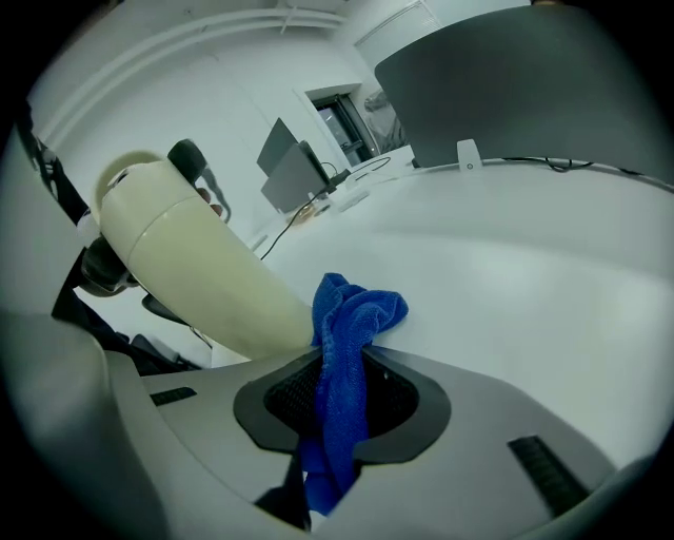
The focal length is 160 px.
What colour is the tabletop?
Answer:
White
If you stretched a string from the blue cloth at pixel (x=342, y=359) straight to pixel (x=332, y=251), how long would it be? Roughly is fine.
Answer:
208mm.
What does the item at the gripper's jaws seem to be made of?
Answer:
Soft, fluffy fabric
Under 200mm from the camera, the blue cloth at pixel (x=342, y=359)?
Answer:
Yes.
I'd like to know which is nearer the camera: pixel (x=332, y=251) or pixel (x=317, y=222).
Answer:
Pixel (x=332, y=251).
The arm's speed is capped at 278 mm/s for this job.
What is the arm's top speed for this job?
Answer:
The arm's speed is capped at 278 mm/s.
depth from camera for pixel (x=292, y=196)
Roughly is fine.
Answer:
799mm.
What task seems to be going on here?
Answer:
The gripper seems to be picking up or moving a cloth over a table.
